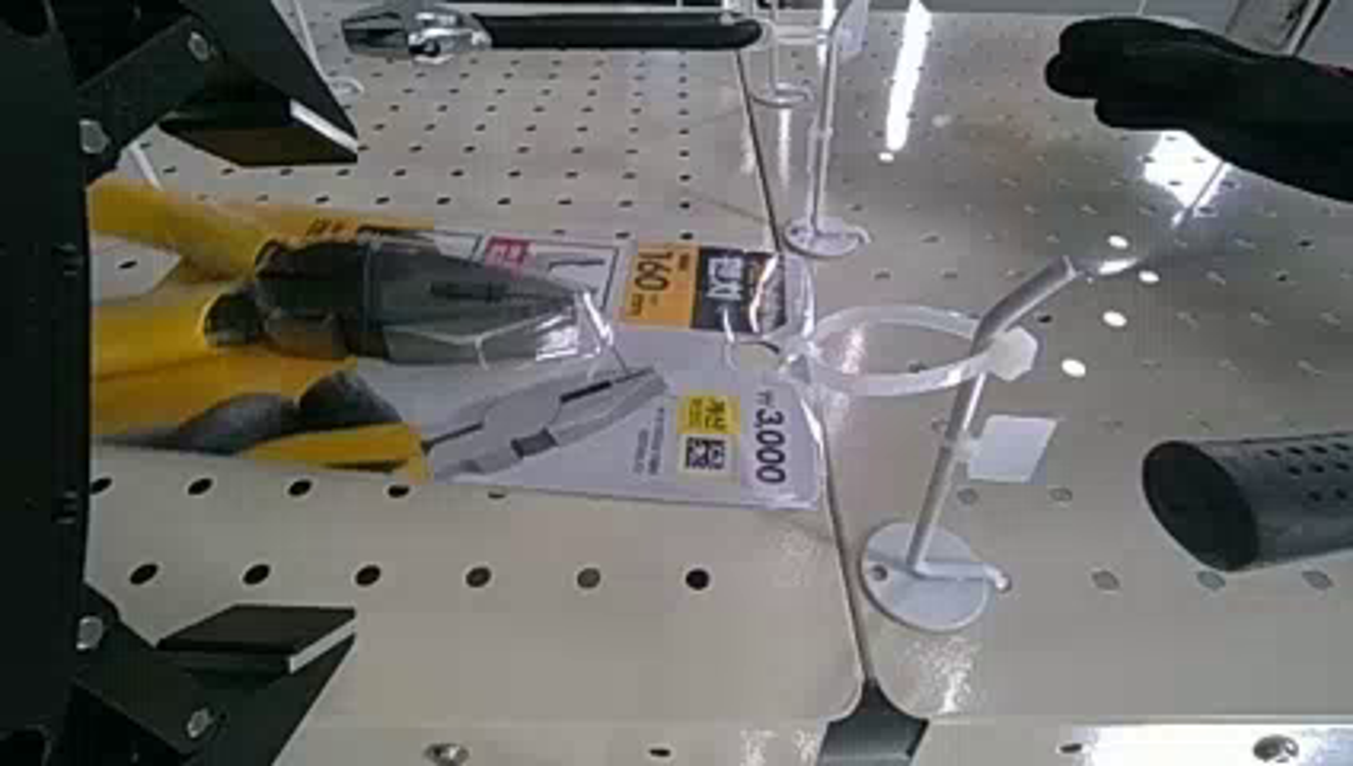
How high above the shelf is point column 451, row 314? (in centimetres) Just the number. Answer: 8.2
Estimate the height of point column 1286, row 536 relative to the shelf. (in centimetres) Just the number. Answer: 7.4
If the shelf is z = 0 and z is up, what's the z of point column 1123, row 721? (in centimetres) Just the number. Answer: 0.0
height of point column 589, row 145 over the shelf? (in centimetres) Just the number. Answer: 0.0
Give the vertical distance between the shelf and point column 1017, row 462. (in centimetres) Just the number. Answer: 5.5
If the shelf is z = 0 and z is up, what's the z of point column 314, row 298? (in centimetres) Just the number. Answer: 8.5
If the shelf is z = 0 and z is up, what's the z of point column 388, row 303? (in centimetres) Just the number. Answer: 8.4
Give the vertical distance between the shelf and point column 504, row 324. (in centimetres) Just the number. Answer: 8.0
